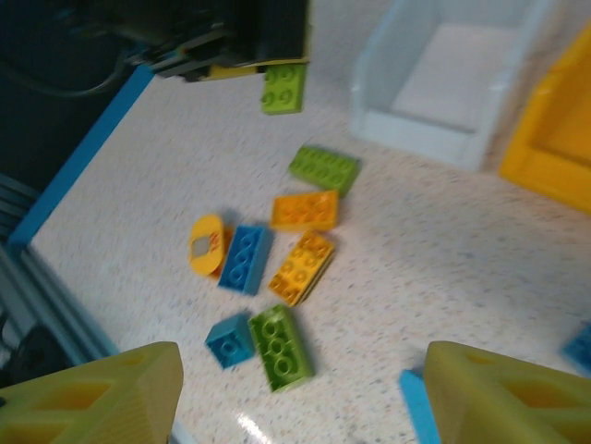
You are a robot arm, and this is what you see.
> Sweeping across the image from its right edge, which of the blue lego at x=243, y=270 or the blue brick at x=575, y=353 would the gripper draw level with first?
the blue brick
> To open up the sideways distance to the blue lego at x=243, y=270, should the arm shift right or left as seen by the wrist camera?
right
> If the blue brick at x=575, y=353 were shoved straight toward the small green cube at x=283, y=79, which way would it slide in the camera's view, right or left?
left
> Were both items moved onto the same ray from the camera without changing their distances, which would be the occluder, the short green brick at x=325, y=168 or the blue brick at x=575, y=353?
the blue brick
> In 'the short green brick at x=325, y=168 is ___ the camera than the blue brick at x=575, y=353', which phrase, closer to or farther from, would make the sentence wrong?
closer to
